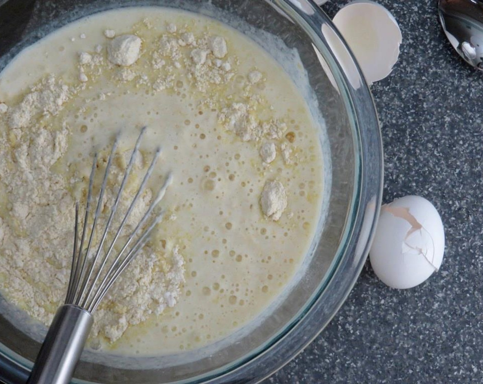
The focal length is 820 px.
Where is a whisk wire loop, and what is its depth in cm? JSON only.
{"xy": [97, 263], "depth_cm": 47.5}
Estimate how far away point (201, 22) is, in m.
0.493
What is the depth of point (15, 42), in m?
0.497
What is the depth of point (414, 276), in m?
0.486
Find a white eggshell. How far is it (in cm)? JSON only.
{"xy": [408, 243], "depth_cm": 48.2}
